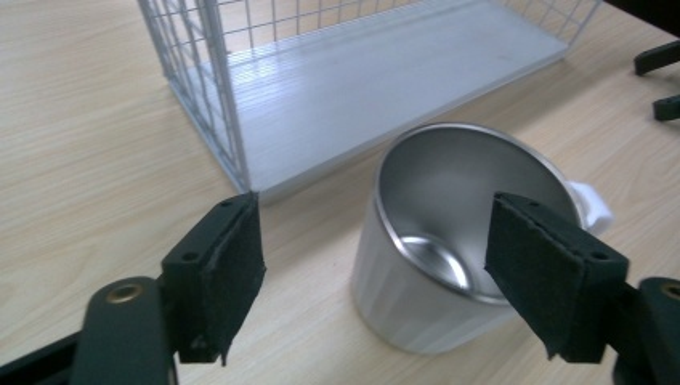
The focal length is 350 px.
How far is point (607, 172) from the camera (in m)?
0.300
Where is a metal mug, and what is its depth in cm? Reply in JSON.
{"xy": [430, 300], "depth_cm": 13.0}
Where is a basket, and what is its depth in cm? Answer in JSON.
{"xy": [305, 77], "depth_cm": 30.9}
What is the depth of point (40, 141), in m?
0.258
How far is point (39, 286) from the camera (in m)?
0.200
